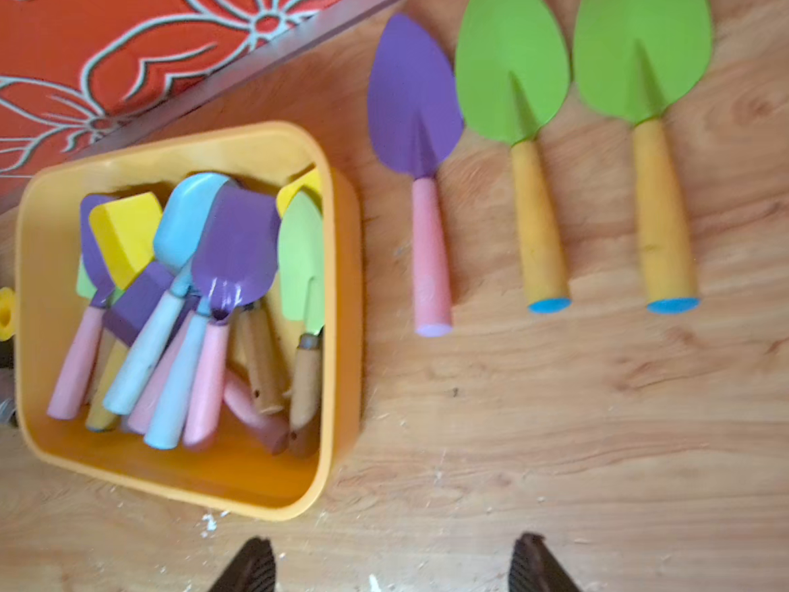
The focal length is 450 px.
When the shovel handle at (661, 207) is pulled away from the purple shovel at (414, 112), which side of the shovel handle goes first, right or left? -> Right
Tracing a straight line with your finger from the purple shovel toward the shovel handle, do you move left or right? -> Right
